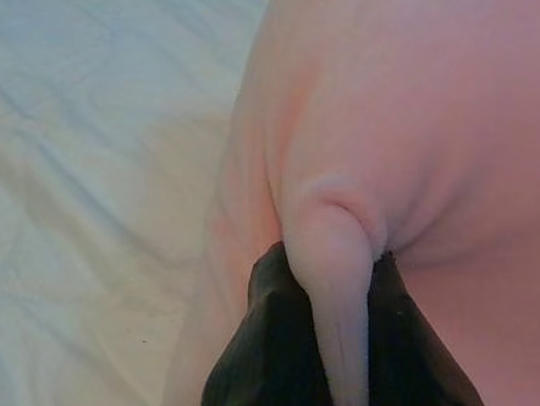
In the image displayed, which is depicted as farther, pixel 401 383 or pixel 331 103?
pixel 331 103

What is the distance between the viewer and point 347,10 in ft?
0.304

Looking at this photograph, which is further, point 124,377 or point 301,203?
point 124,377

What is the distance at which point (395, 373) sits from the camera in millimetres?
60

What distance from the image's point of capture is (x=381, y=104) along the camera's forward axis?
8.2 cm

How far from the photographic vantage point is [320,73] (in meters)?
0.087

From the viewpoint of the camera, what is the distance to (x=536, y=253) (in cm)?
9.8

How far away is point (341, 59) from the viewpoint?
8.7 cm

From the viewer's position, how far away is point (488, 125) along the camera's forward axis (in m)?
0.088

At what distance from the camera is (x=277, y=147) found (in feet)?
0.285

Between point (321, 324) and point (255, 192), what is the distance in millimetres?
43

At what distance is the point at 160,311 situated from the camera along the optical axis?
0.220 metres

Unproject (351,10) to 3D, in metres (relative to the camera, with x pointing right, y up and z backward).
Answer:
(0.015, 0.036, -0.092)

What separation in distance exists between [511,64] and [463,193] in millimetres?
26

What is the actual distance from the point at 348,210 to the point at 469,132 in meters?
0.032

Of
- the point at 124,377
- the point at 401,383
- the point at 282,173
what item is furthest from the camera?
the point at 124,377

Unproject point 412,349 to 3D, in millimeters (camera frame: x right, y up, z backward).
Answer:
(18, -19, -62)

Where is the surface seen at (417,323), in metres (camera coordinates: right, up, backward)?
(0.020, -0.016, -0.065)

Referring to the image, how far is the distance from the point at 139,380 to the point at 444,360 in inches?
6.76

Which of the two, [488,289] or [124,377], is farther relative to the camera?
[124,377]

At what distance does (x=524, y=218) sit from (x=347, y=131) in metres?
0.043

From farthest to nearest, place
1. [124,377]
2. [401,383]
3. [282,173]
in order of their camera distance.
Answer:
[124,377], [282,173], [401,383]

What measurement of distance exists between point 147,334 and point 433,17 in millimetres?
177
